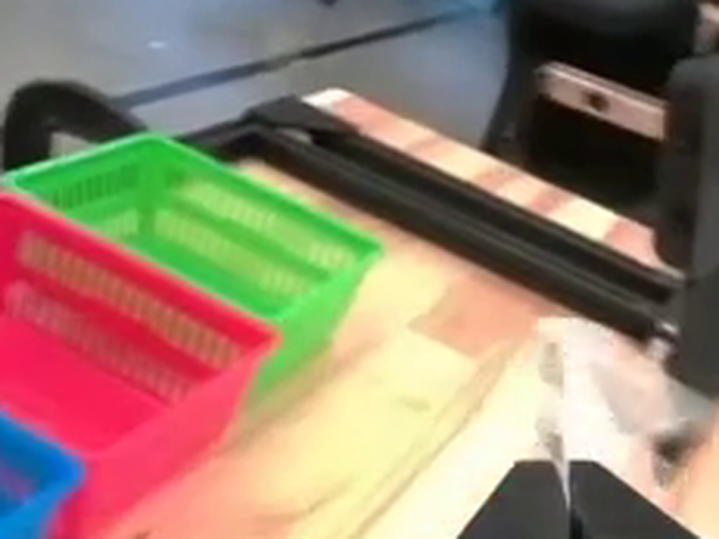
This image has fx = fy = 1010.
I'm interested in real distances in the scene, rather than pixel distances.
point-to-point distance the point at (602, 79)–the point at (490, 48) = 422.5 centimetres
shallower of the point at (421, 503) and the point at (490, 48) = the point at (421, 503)
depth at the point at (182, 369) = 44.1 centimetres
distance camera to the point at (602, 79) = 22.7 centimetres
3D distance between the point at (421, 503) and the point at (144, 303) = 14.7 centimetres
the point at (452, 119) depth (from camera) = 344.3 centimetres
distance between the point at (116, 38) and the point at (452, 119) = 111.8 centimetres
